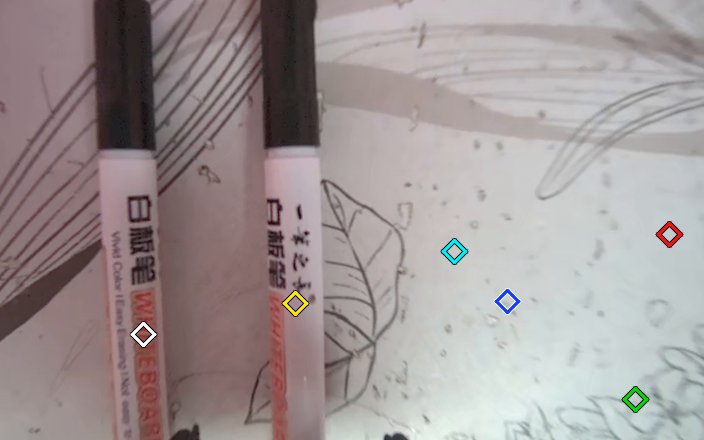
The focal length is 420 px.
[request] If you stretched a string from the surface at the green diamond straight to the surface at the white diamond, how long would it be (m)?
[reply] 0.129
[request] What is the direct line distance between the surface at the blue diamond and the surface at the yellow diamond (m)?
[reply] 0.057
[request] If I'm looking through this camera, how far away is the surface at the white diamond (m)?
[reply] 0.098
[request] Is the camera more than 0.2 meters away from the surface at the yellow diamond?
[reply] no
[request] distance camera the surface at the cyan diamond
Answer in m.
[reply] 0.116
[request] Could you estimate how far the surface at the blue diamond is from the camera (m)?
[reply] 0.119
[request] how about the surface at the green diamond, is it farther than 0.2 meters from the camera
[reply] no
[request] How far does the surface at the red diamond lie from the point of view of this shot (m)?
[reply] 0.122
